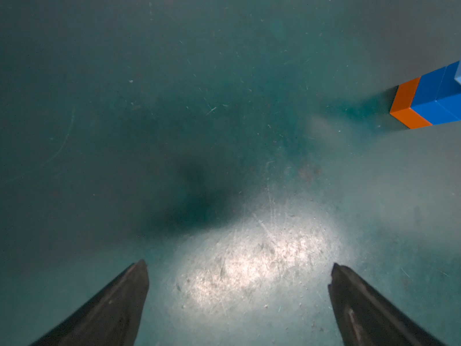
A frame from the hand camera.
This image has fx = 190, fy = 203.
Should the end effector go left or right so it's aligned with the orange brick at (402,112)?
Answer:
Looks like right.
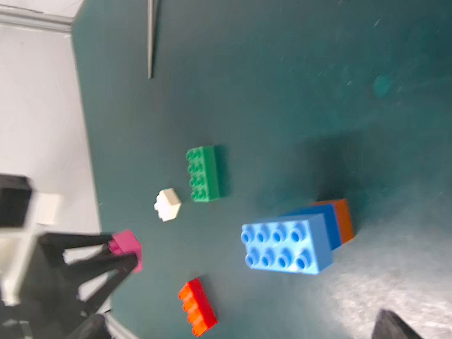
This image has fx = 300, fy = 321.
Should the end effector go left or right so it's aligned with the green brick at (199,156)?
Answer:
Looks like left.
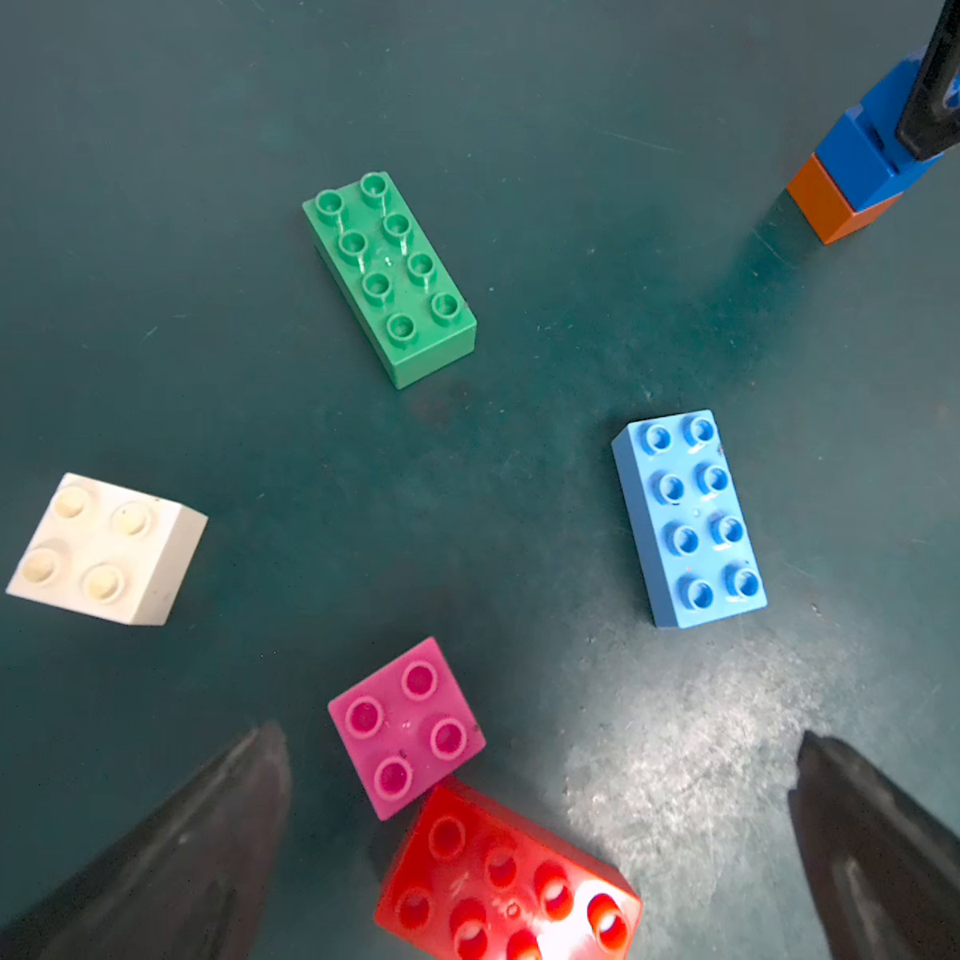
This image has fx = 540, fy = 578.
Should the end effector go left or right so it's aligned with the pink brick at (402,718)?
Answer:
Looks like left.
